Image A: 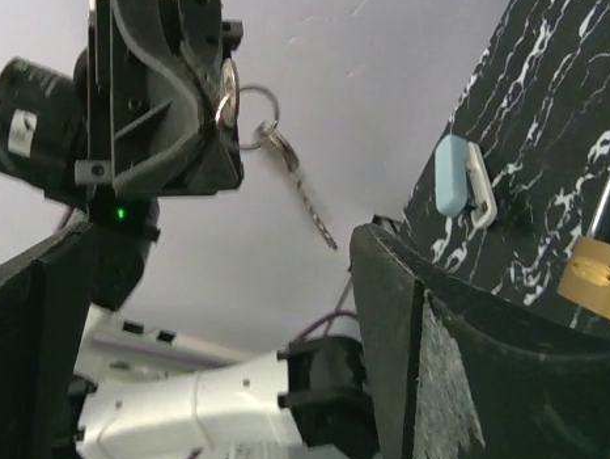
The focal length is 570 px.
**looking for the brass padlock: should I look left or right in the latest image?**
right

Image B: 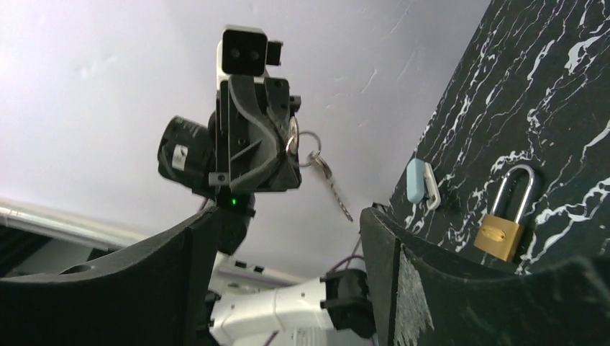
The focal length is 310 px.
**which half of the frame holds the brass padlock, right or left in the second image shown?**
right

